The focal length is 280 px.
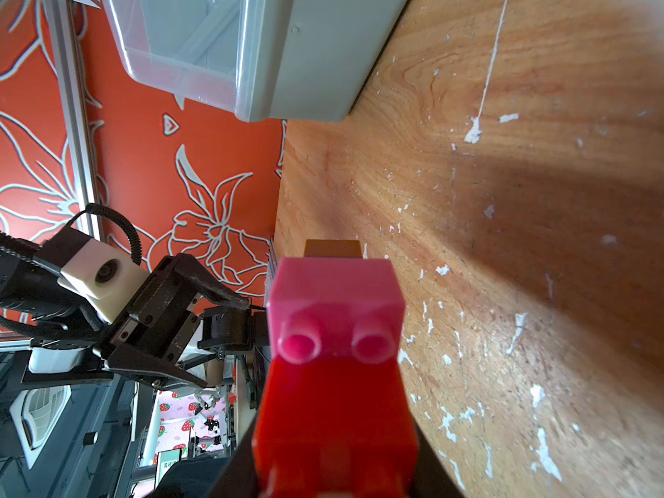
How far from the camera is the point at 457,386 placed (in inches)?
6.33

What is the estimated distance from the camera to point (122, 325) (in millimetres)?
255

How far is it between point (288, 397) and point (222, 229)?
76.0 centimetres

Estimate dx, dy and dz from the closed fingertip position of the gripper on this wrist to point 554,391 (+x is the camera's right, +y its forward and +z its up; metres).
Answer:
(0.090, 0.018, -0.005)

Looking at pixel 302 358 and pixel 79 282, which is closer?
pixel 302 358

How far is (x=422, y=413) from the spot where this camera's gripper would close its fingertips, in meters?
0.122

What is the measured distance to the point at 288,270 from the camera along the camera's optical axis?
7.8cm

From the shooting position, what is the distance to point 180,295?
0.952ft

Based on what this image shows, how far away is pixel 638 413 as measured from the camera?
0.300 feet

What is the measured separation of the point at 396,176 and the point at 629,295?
0.156 m

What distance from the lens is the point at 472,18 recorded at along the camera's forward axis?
158mm

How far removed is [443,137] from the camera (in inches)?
6.95

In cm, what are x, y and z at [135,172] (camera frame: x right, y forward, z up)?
(-45.7, 64.5, 16.7)

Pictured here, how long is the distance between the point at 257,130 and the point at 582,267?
693 millimetres

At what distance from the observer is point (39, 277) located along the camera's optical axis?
0.840 feet

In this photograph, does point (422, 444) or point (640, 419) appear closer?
point (422, 444)

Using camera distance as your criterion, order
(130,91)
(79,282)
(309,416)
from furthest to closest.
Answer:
1. (130,91)
2. (79,282)
3. (309,416)

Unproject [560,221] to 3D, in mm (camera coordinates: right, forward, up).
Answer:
(94, 114, 10)

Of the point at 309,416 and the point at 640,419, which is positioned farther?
the point at 640,419

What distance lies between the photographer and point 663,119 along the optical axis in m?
0.087

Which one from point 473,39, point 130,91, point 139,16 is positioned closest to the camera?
point 473,39

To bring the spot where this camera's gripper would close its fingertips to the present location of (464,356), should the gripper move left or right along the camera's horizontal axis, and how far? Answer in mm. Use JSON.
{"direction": "right", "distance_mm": 73}

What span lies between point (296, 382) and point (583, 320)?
0.363 feet

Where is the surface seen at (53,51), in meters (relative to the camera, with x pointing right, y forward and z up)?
(-0.517, 0.510, 0.341)

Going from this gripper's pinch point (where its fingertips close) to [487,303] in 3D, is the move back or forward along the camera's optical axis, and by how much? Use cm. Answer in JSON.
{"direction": "forward", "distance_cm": 4.8}

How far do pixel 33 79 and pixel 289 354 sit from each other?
784mm

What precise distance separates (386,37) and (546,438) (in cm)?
26.9
